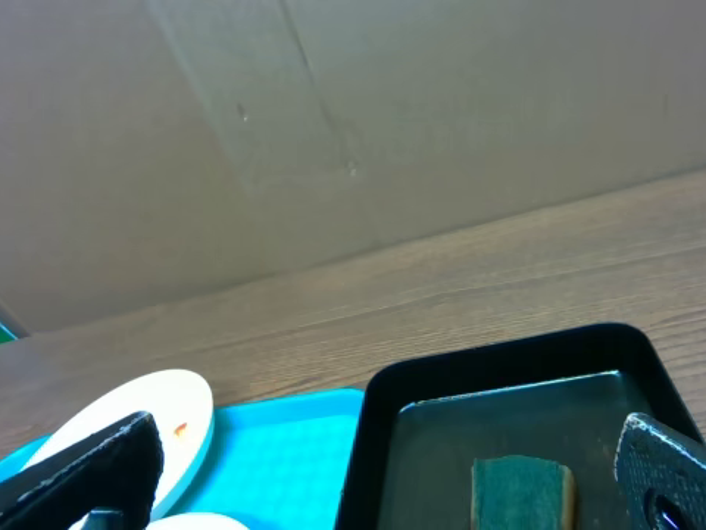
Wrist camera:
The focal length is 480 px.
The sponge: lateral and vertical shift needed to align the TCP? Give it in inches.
Right: 2.7 inches, down: 5.3 inches
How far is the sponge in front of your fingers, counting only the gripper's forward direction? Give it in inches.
3.9 inches
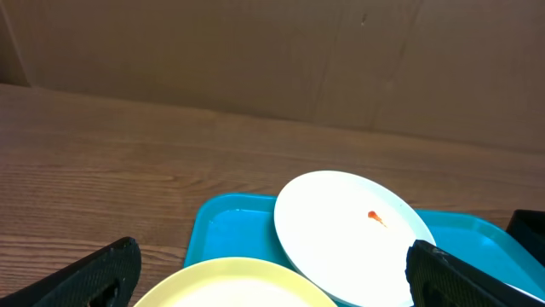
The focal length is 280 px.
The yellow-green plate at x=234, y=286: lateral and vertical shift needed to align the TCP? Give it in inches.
Left: 1.3 inches, down: 5.2 inches
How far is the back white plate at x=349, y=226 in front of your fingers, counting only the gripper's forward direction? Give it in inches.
7.9 inches
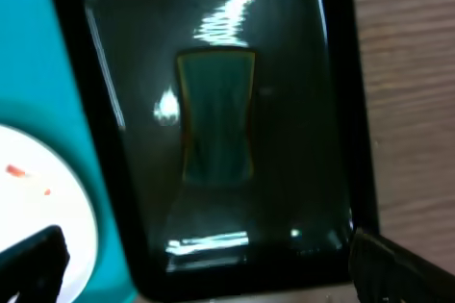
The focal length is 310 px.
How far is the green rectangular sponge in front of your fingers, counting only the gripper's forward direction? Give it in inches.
5.9 inches
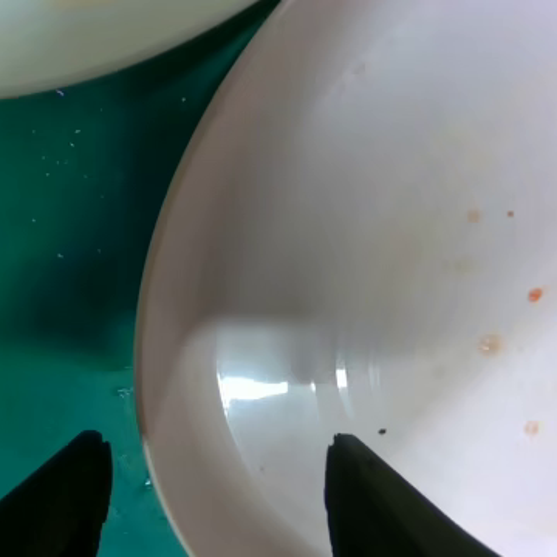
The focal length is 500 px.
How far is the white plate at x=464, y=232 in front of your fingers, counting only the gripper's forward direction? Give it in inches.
0.9 inches
